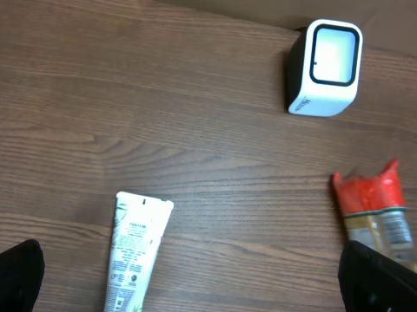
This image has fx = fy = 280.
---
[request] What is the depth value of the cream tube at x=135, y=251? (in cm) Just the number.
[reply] 34
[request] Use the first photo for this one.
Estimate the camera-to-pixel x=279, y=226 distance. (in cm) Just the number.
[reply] 42
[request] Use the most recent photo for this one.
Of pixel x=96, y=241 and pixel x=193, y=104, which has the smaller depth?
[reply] pixel x=96, y=241
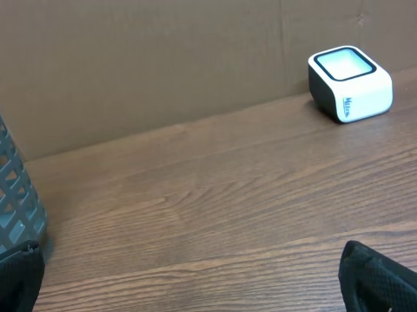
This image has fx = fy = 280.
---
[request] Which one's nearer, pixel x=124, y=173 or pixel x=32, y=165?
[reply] pixel x=124, y=173
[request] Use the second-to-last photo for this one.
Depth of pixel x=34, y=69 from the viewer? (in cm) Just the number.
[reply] 40
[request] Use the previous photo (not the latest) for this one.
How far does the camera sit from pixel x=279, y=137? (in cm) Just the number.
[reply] 46
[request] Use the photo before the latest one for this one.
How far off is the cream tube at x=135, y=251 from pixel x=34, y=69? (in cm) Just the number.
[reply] 31
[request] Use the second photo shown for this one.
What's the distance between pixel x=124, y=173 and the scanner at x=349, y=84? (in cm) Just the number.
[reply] 40
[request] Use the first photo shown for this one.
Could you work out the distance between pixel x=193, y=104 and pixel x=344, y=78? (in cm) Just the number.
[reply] 23
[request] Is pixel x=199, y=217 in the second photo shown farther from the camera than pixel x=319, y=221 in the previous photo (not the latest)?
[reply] No.
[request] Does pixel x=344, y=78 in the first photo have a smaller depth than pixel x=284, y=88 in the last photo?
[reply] Yes.
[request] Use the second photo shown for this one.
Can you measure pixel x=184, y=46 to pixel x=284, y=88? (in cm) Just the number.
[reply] 23
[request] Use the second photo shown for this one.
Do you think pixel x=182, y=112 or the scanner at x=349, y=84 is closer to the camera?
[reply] scanner at x=349, y=84
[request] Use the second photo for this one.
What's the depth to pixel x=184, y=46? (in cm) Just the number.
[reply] 56
